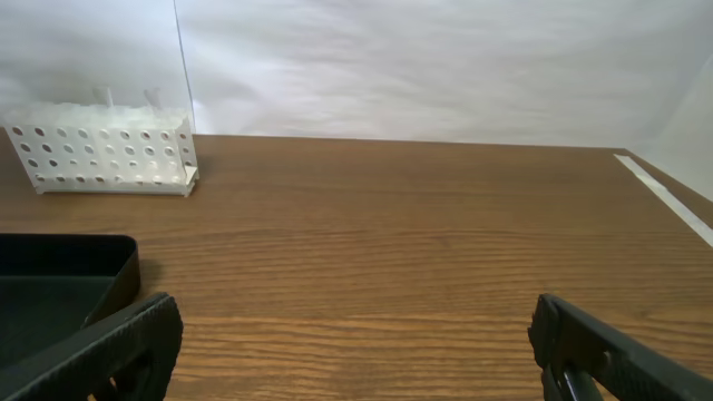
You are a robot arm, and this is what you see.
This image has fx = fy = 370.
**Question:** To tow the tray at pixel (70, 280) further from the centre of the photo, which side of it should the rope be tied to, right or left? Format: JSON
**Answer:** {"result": "left"}

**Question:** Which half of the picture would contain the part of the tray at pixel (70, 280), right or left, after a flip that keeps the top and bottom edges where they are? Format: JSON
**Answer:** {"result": "right"}

